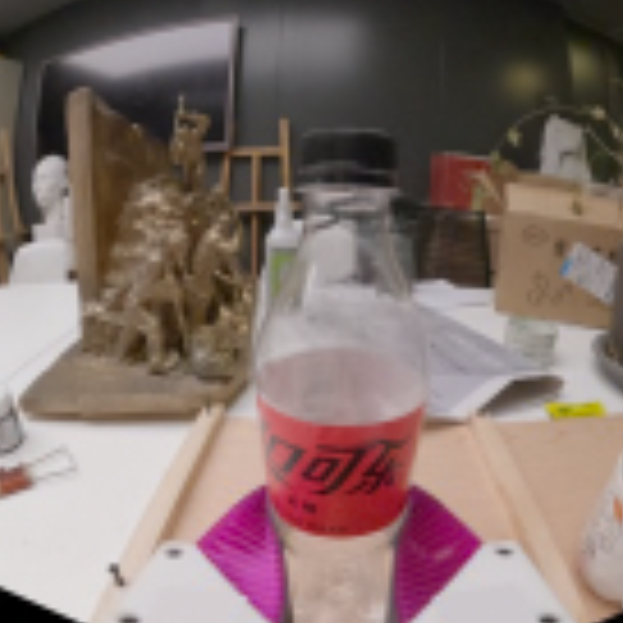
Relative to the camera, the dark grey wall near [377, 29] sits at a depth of 80 in.
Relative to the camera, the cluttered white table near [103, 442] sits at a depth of 14 in.
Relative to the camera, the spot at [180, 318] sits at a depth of 17 in.
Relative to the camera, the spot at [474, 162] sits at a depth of 71 in.
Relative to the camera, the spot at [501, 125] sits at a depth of 86 in.
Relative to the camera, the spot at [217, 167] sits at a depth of 89 in.
